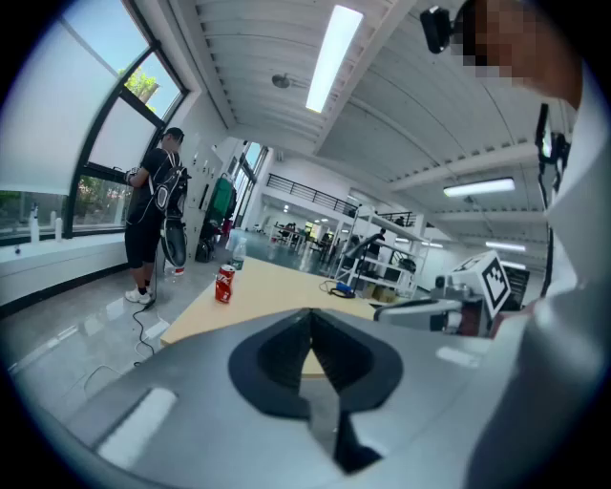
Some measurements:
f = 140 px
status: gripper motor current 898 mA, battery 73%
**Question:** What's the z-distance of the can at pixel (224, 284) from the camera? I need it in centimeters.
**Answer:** 44 cm

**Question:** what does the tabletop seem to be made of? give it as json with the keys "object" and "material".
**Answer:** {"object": "tabletop", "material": "wood or wood laminate"}

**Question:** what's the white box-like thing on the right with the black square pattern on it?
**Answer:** it looks like a cube with a printed fiducial marker on it.

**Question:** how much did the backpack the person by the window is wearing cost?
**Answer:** i can't tell the backpack's price from a photo.

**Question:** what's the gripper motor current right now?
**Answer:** 898 mA

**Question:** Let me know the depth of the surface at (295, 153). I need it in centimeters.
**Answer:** 259 cm

